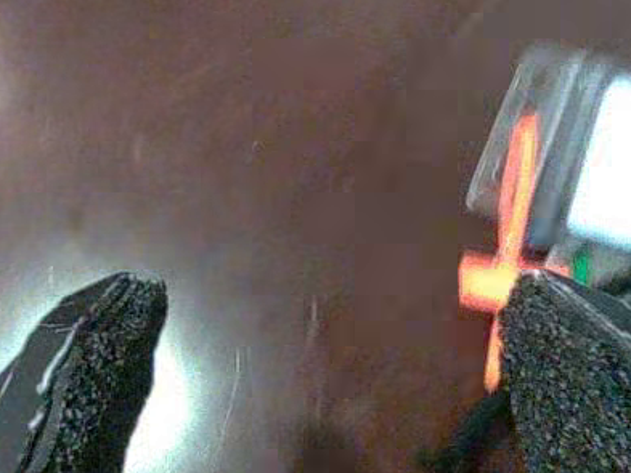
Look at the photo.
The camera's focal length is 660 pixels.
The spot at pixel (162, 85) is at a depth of 205 mm.
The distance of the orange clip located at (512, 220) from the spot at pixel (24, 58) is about 166 mm.
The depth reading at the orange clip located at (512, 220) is 168 mm.
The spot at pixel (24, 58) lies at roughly 216 mm from the camera.
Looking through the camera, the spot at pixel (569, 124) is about 179 mm away.
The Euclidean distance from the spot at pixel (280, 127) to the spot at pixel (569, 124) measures 78 mm.
